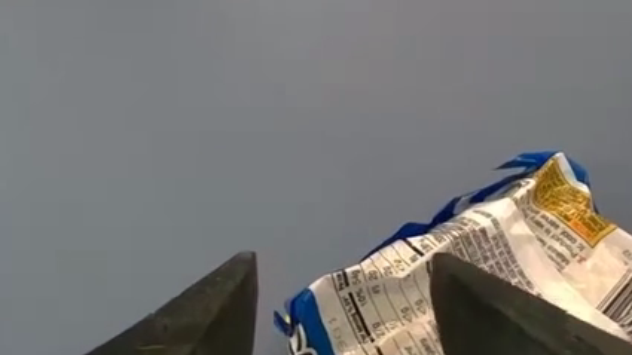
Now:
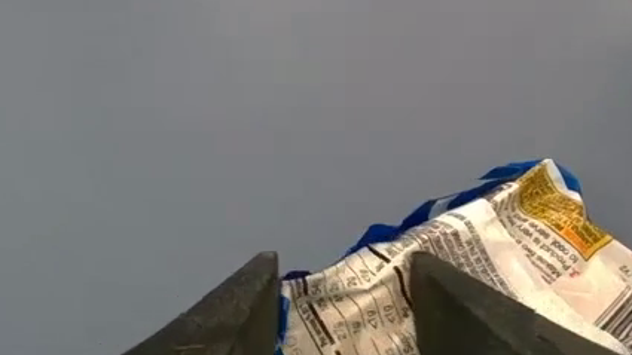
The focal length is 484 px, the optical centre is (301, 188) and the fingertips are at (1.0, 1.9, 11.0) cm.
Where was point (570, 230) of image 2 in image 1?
[577, 221]
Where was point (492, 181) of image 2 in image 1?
[510, 176]
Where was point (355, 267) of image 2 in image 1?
[390, 258]
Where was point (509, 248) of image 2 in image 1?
[528, 241]
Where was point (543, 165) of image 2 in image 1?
[555, 159]
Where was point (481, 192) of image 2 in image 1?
[500, 187]
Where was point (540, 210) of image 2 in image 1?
[551, 202]
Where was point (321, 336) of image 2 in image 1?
[360, 327]
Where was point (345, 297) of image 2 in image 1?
[382, 288]
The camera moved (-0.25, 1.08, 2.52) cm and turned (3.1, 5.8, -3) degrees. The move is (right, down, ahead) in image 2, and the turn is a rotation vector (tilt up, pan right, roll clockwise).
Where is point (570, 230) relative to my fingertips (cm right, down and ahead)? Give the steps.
Match in image 1: (577, 221)
Lens distortion: small
With the camera's turn undone = (577, 221) rotated by (-3.1, -5.8, 3) degrees = (514, 258)
Disparity in x = 514 - 570 = -56 px
Pixels from centre = 514 - 301 = 213 px
Depth = (focal length * move right - pixels from centre * move ahead) / disparity = (484 * (-0.25) - 213 * 2.52) / (-56) = (-121 - 536.76) / (-56) = -657.76 / (-56) = 11.7 cm
Right of the camera = (x - centre x) * depth / focal length = (570 - 301) * 11.7 / 484 = 6.5 cm
Down from the camera = (y - centre y) * depth / focal length = (230 - 188) * 11.7 / 484 = 1.0 cm
From the fingertips = (right, down, depth) - fingertips = (6.5, 1.0, 11.7) - (1.0, 1.9, 11.0) = (5.5, -0.9, 0.7) cm
Is that point where the fingertips would close? no
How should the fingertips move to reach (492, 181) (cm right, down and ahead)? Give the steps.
Match in image 1: (510, 176)
Lens distortion: small
With the camera's turn undone = (510, 176) rotated by (-3.1, -5.8, 3) degrees = (454, 211)
Disparity in x = 454 - 492 = -38 px
Pixels from centre = 454 - 301 = 153 px
Depth = (focal length * move right - pixels from centre * move ahead) / disparity = (484 * (-0.25) - 153 * 2.52) / (-38) = (-121 - 385.56) / (-38) = -506.56 / (-38) = 13.3 cm
Right of the camera = (x - centre x) * depth / focal length = (492 - 301) * 13.3 / 484 = 5.2 cm
Down from the camera = (y - centre y) * depth / focal length = (181 - 188) * 13.3 / 484 = -0.2 cm
From the fingertips = (right, down, depth) - fingertips = (5.2, -0.2, 13.3) - (1.0, 1.9, 11.0) = (4.2, -2.1, 2.3) cm
Is that point where the fingertips would close? no
